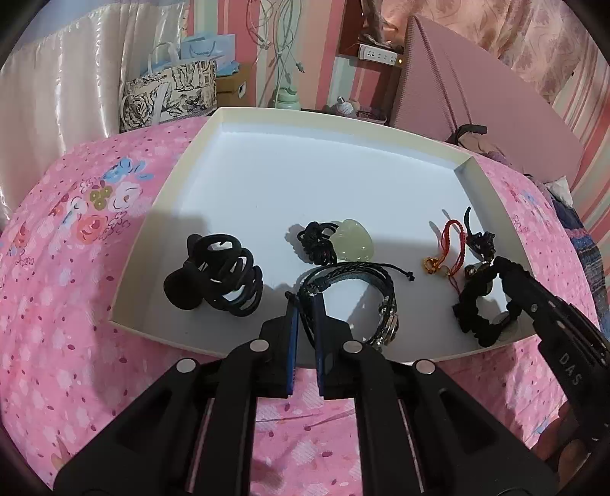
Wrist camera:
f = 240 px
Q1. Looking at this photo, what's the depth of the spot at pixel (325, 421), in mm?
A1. approx. 105 millimetres

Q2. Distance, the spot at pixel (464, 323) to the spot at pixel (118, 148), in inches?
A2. approx. 16.2 inches

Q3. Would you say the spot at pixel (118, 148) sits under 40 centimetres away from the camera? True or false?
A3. true

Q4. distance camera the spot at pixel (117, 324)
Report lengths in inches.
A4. approx. 3.5 inches

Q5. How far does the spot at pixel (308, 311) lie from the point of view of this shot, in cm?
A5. approx. 13.6 centimetres

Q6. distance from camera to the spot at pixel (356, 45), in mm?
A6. approx. 613 millimetres

